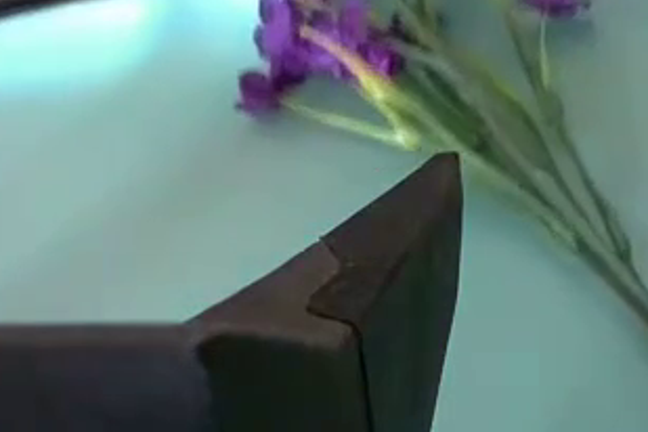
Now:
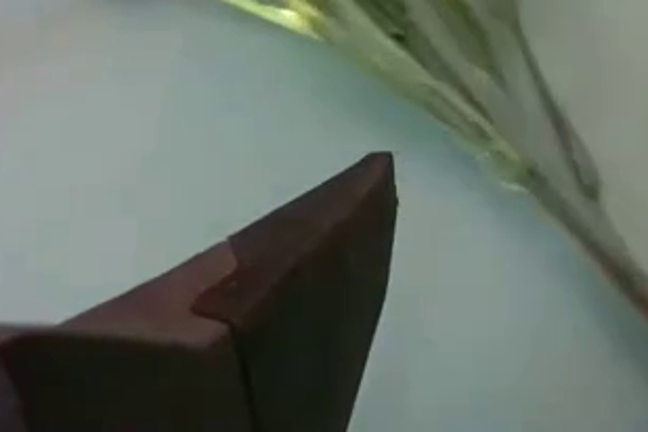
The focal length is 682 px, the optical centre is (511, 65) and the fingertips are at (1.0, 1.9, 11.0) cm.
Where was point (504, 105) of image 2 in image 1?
[558, 194]
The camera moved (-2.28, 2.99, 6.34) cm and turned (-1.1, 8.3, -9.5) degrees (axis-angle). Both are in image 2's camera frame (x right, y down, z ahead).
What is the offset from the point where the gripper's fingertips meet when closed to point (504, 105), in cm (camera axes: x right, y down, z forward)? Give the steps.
In image 1: (558, 194)
Lens distortion: small
With the camera's turn undone = (558, 194) rotated by (1.1, -8.3, 9.5) degrees = (439, 179)
Shift in y = 179 − 105 = 74 px
Pixels from centre = 179 − 65 = 114 px
Depth = (focal length × move down − pixels from centre × move ahead) ÷ shift = (682 × 2.99 − 114 × 6.34) ÷ 74 = (2039.18 − 722.76) ÷ 74 = 1316.42 ÷ 74 = 17.8 cm
Right of the camera = (x − centre x) × depth ÷ focal length = (504 − 511) × 17.8 ÷ 682 = -0.2 cm
Down from the camera = (y − centre y) × depth ÷ focal length = (105 − 65) × 17.8 ÷ 682 = 1.0 cm
From the fingertips = (right, down, depth) − fingertips = (-0.2, 1.0, 17.8) − (1.0, 1.9, 11.0) = (-1.2, -0.9, 6.8) cm
Between the fingers? no
